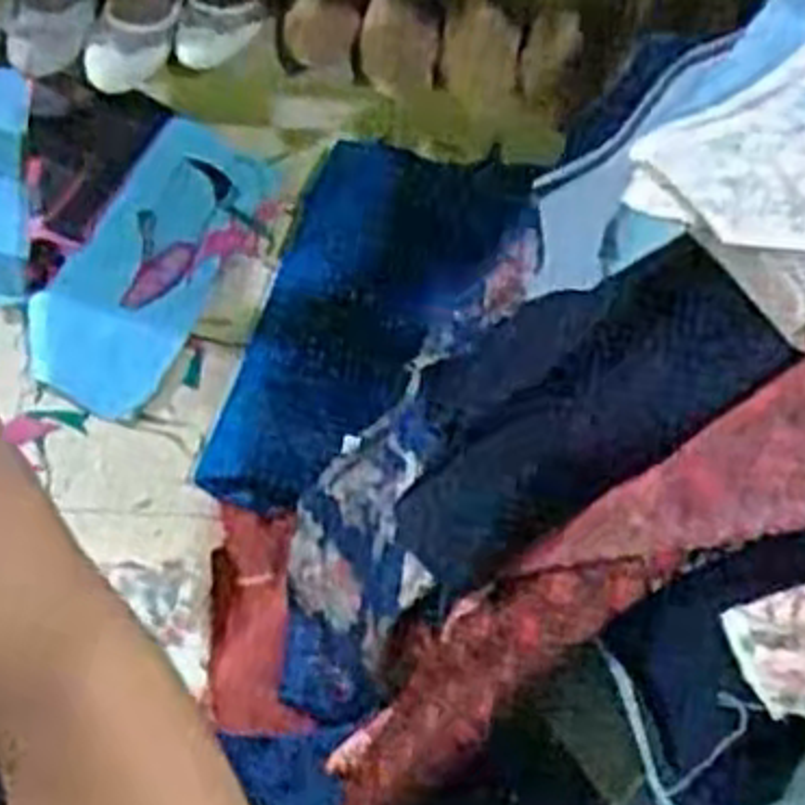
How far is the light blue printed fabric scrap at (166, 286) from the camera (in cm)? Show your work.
Edges: (219, 137), (59, 395)
Actual span ≈ 34.8 cm
Span in the image = √((219 − 59)² + (395 − 137)²) = 304 px
Focal length ≈ 1400 px
Depth = focal length × actual span / span in the image = 1400 × 34.8 / 304 = 160.3 cm
